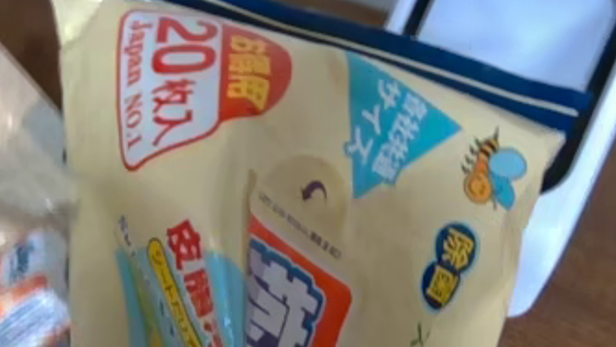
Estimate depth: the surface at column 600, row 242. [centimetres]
The camera is 27.1 centimetres from the surface at column 600, row 242.

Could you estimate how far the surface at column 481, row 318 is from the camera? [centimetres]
12.9 centimetres, roughly.

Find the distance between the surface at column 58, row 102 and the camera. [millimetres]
Around 351 millimetres.

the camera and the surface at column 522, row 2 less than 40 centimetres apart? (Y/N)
Y

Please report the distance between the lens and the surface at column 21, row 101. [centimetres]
30.8 centimetres, roughly.

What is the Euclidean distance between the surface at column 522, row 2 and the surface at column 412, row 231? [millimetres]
Roughly 143 millimetres.

